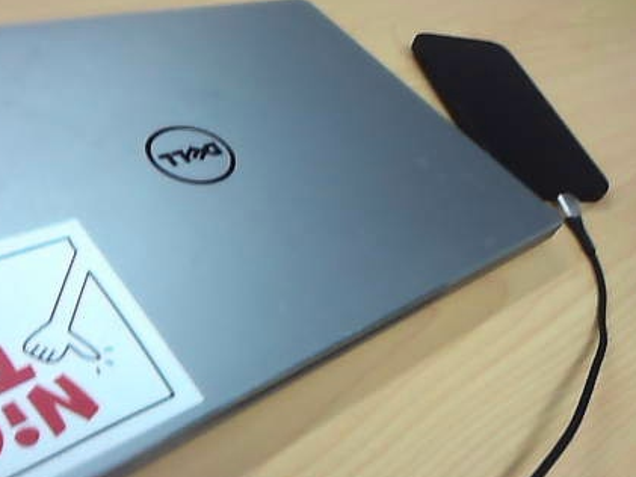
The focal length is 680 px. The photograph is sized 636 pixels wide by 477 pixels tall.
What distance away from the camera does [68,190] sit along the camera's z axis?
27.5 centimetres

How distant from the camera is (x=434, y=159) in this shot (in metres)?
0.367

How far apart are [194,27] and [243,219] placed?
153 millimetres

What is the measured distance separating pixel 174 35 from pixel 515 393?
0.257 m

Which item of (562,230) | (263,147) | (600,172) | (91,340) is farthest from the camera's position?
(600,172)

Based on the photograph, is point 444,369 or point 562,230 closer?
point 444,369

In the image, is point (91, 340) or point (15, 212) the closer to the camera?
point (91, 340)

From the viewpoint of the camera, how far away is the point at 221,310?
0.254m

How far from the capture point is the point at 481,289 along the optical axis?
0.335m

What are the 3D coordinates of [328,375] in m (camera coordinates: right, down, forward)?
(0.004, 0.054, 0.272)

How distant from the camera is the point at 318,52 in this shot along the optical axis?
414 mm

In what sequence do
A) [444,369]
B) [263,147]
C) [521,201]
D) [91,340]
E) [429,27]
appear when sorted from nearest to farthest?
[91,340] → [444,369] → [263,147] → [521,201] → [429,27]

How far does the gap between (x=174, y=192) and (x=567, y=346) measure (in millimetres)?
195

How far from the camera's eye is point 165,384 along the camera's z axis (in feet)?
0.741

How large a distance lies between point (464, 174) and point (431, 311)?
0.089 metres

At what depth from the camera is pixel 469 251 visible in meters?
0.322

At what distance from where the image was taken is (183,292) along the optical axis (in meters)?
0.255

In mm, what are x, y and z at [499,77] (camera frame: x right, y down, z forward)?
(127, -112, 480)

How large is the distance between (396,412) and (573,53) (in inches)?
16.87

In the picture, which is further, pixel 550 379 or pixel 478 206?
pixel 478 206

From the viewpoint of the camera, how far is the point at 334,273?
28.5 cm

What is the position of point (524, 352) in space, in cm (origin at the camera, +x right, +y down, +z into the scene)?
(9.5, 5.2, 31.2)

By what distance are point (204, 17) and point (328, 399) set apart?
24.6 cm
